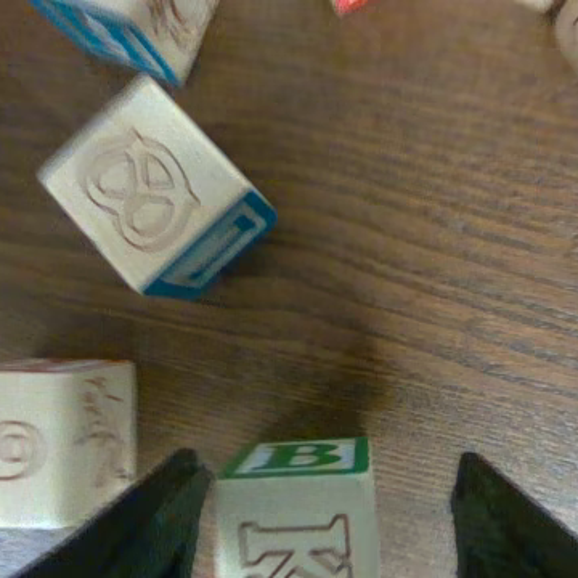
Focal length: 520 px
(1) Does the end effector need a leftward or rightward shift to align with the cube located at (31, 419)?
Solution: Left.
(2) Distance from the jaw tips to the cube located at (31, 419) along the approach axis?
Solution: 0.009 m.
